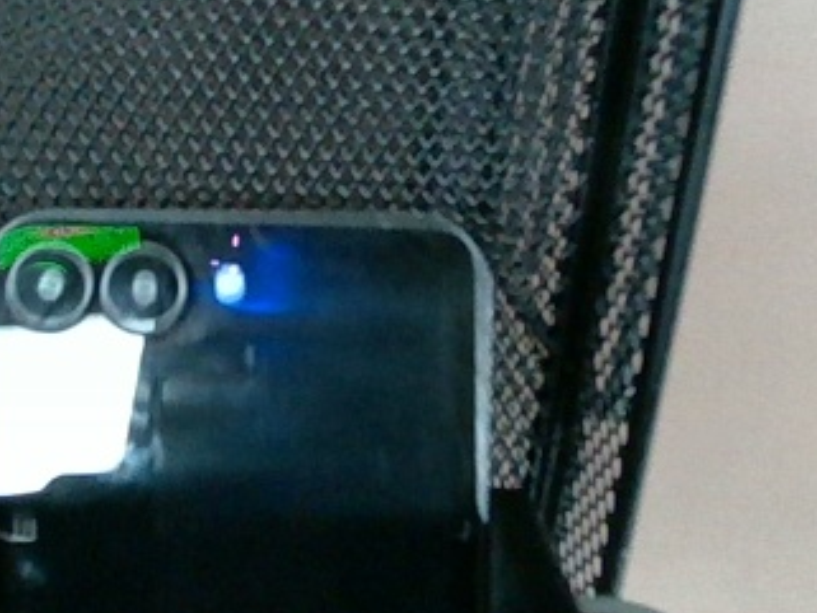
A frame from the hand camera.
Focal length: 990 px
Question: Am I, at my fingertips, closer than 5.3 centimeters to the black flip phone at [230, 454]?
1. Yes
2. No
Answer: 1. Yes

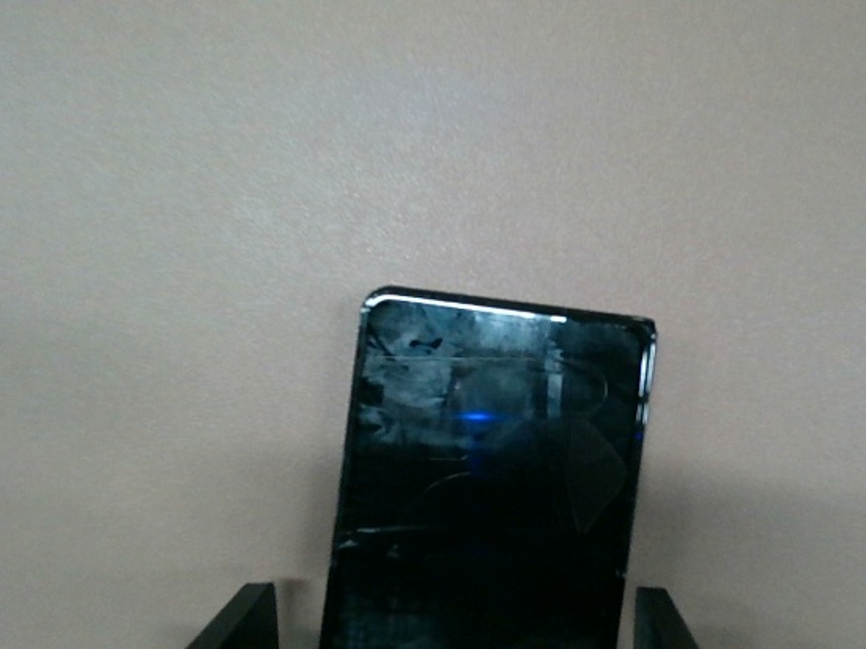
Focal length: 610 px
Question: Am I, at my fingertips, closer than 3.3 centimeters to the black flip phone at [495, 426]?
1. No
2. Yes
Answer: 1. No

